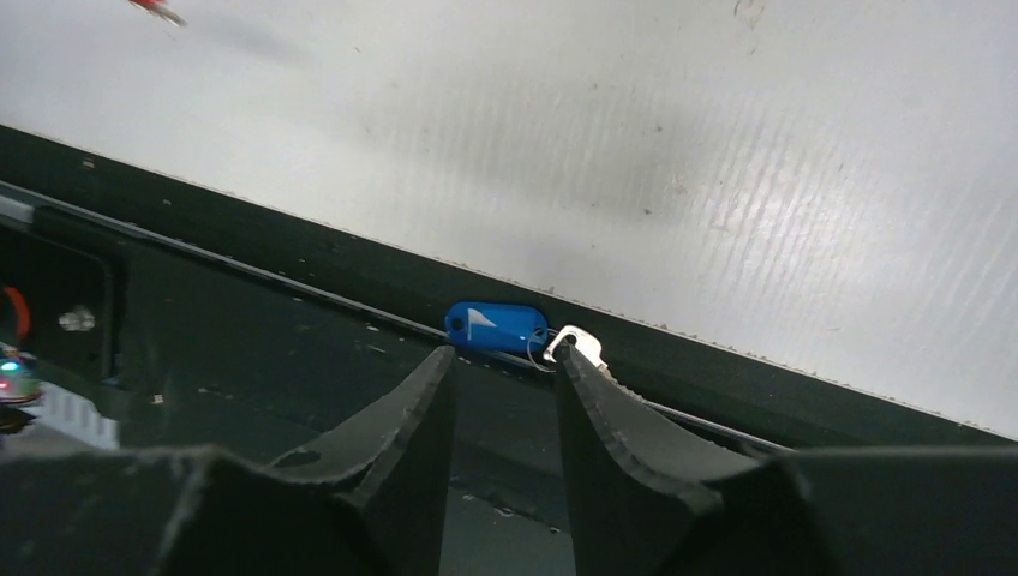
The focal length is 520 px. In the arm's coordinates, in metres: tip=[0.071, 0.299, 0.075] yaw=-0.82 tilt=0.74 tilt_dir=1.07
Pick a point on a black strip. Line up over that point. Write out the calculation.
Black strip: pixel (712, 383)
Spot straight below the gripper: (551, 308)
Error right in the image ≈ 0.066 m
Error up in the image ≈ -0.032 m
Image right, in the arm's axes = (cos(yaw), sin(yaw)) = (cos(-0.82), sin(-0.82)) = (0.682, -0.731)
Image up, in the arm's axes = (-sin(yaw), cos(yaw)) = (0.731, 0.682)
Move = error right * image right + error up * image up = 0.066 * (0.682, -0.731) + (-0.032) * (0.731, 0.682) = (0.022, -0.070) m
Goal = tip + move = (0.071, 0.299) + (0.022, -0.070) = (0.093, 0.229) m
Distance to move = sqrt(0.022^2 + (-0.070)^2) = 0.073 m
Lined up to begin with (within 0.02 m)? 0.073 >= 0.02, so no
